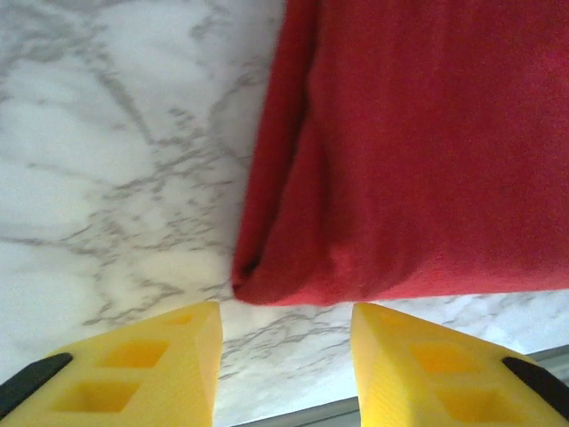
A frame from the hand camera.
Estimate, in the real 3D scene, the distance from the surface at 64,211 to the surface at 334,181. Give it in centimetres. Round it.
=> 6 centimetres
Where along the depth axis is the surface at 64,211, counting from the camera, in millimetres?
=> 71 millimetres
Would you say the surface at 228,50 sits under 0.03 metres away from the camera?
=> no
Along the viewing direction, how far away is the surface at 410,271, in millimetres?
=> 107 millimetres
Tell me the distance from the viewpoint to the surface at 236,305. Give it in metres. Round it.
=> 0.10 metres
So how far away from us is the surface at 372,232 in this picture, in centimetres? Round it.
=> 10 centimetres
